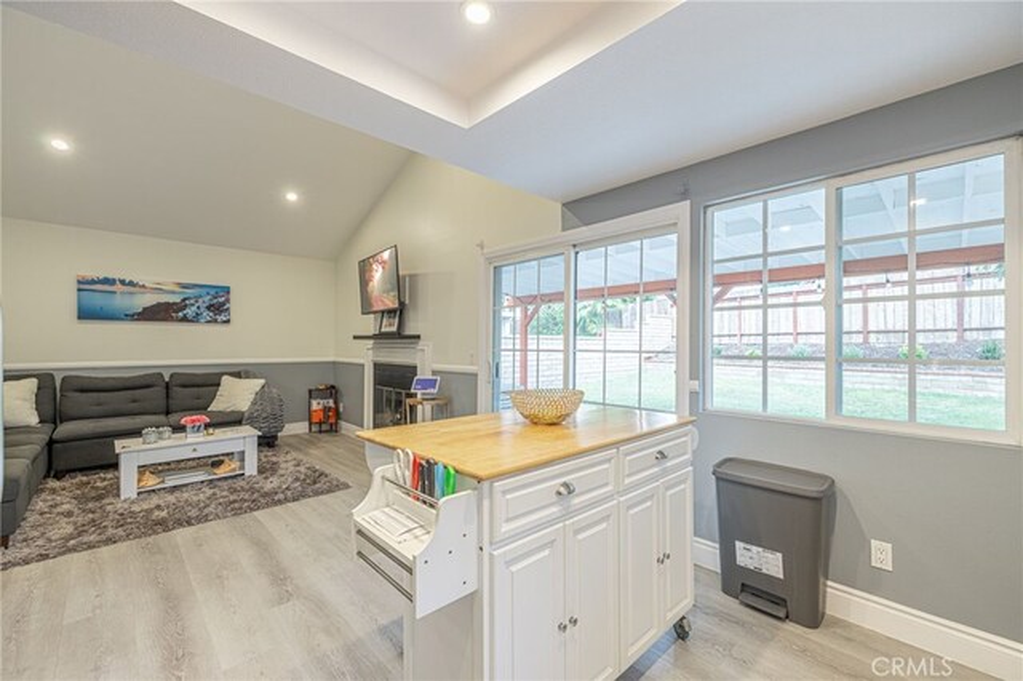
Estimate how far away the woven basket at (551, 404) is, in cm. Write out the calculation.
Endpoints: (510, 401), (582, 401)
Actual span ≈ 31.1 cm
Span in pixels = 582 - 510 = 72 px
Focal length ≈ 450 px
Distance from the camera = focal length × actual span / span in pixels = 450 × 31.1 / 72 = 194.4 cm
